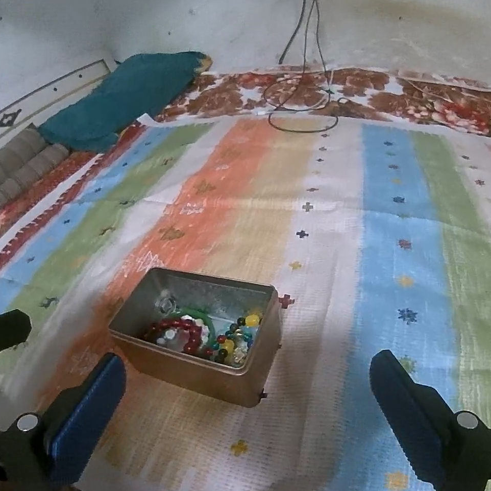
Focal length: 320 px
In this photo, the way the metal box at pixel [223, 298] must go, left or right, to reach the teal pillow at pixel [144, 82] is left.
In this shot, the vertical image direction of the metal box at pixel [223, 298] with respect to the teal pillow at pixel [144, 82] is down.
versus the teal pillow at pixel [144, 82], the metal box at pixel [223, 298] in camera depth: closer
